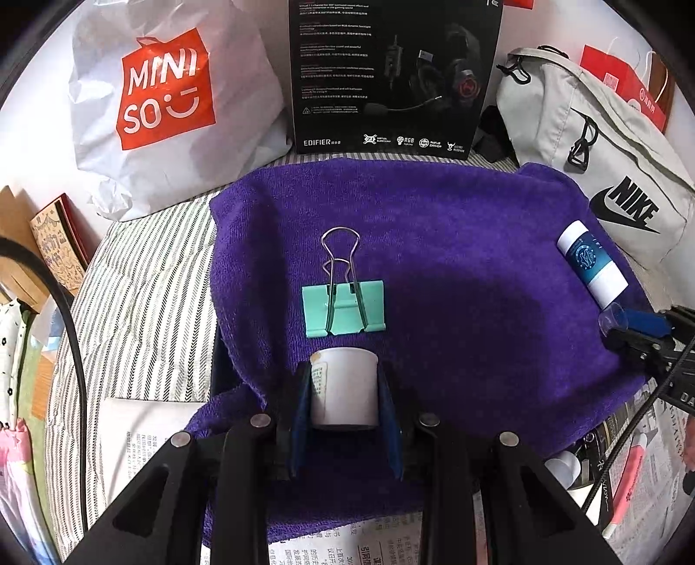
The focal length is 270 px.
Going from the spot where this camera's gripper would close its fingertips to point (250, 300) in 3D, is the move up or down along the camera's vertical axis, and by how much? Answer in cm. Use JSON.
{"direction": "up", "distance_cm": 3.6}

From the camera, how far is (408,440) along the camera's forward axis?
6.9 cm

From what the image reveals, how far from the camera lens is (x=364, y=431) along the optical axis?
11.1 cm

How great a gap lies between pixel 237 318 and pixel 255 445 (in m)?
0.06

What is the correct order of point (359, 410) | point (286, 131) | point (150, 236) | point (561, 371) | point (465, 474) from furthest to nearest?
point (286, 131) > point (150, 236) > point (561, 371) > point (359, 410) > point (465, 474)

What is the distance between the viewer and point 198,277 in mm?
167

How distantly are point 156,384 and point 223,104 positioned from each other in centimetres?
20.0

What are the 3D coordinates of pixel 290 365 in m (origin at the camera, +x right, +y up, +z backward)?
(-0.026, -0.031, -0.128)

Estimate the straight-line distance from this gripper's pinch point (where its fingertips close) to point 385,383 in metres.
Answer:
0.04

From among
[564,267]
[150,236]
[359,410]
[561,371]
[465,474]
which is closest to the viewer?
[465,474]

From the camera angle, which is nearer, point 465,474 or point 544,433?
point 465,474

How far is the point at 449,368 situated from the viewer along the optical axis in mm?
129

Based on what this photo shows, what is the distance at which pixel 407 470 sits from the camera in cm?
6.2

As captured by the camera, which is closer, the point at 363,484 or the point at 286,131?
the point at 363,484

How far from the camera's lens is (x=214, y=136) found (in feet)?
0.55

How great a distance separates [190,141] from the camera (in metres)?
0.16

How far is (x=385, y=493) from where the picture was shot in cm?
9.5

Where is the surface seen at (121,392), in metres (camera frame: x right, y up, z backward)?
(-0.140, -0.057, -0.118)

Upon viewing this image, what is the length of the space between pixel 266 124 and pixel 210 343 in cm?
20.7

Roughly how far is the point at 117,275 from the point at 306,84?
0.24 metres

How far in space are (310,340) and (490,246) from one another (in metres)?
0.15

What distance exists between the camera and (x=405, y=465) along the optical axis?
0.06m

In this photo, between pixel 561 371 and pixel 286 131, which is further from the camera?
pixel 286 131

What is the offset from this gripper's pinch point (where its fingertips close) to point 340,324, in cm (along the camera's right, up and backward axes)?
(-0.1, 2.4, -0.4)

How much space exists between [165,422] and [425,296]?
165 millimetres

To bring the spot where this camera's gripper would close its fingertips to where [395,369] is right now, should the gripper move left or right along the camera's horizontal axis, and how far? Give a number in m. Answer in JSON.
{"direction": "right", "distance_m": 0.026}

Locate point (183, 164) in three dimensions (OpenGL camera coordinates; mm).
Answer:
(-135, 116, -174)
